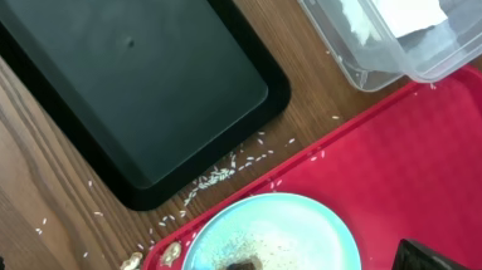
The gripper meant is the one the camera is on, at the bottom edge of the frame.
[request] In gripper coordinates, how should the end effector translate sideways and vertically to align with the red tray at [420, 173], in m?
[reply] The in-plane displacement from the gripper axis to the red tray at [420, 173] amounts to 0.239 m to the right and 0.174 m down.
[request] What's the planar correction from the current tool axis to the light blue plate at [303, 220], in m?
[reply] Move the gripper 0.110 m to the right and 0.210 m down.
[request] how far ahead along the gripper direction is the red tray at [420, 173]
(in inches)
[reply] Approximately 11.5 in.
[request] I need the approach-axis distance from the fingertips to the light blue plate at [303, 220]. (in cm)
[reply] About 26.0 cm along the axis.
